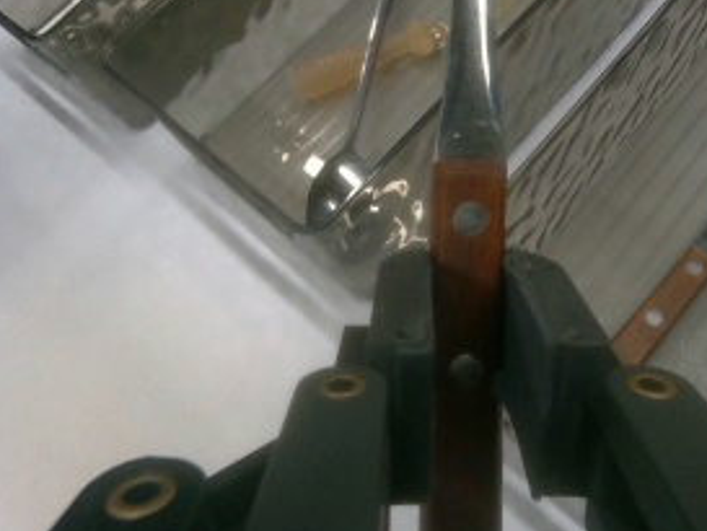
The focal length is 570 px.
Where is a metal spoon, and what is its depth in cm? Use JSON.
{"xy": [343, 174], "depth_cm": 28.8}
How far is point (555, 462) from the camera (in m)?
0.070
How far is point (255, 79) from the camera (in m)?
0.324
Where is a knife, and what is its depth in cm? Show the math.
Position in the image: (459, 514)
Edge pixels: (432, 255), (501, 257)
Span in the image = √((501 − 432)² + (257 − 255)²) = 69 px
Physical span ≈ 1.1 cm
Distance = focal length × physical span ÷ span in the image = 570 × 1.1 ÷ 69 = 9.1 cm
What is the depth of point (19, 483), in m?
0.257
